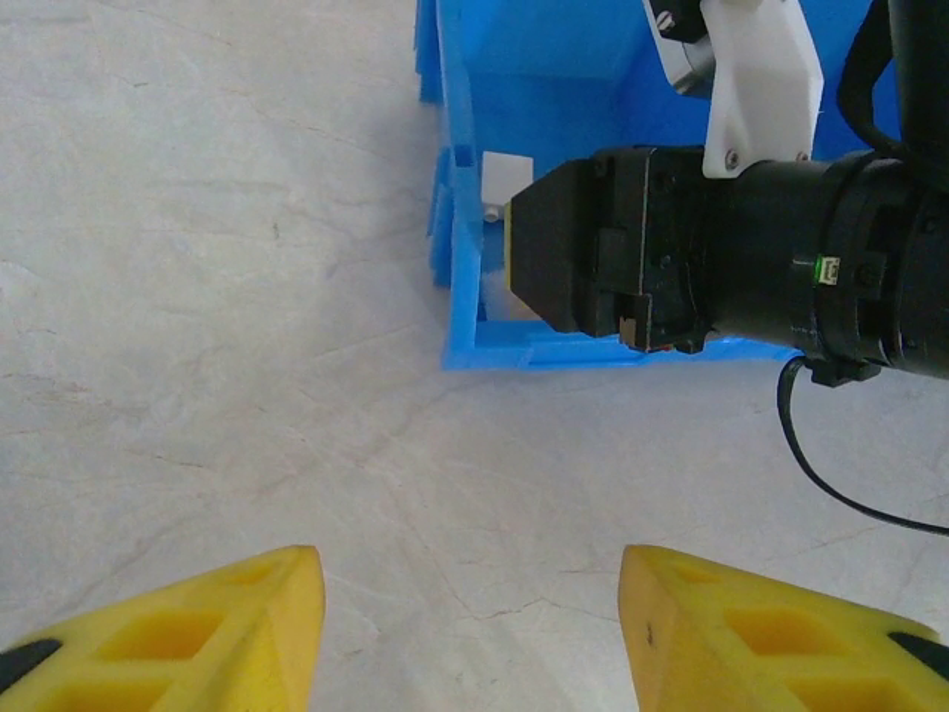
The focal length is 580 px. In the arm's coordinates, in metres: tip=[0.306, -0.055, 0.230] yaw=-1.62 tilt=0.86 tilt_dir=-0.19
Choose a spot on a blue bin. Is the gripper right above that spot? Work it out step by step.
Blue bin: at (552, 82)
Going straight down, the gripper lands at: (401, 593)
Error right in the picture ~ 0.092 m
Error up in the picture ~ 0.332 m
Picture right, in the arm's axes = (cos(yaw), sin(yaw)) = (cos(-1.62), sin(-1.62)) = (-0.049, -0.999)
Picture up, in the arm's axes = (-sin(yaw), cos(yaw)) = (0.999, -0.049)
Move = error right * picture right + error up * picture up = 0.092 * (-0.049, -0.999) + 0.332 * (0.999, -0.049) = (0.327, -0.108) m
Goal = tip + move = (0.306, -0.055) + (0.327, -0.108) = (0.633, -0.163) m
Distance to move = sqrt(0.327**2 + (-0.108)**2) = 0.344 m
Lined up (within 0.02 m)? 0.344 >= 0.02, so no
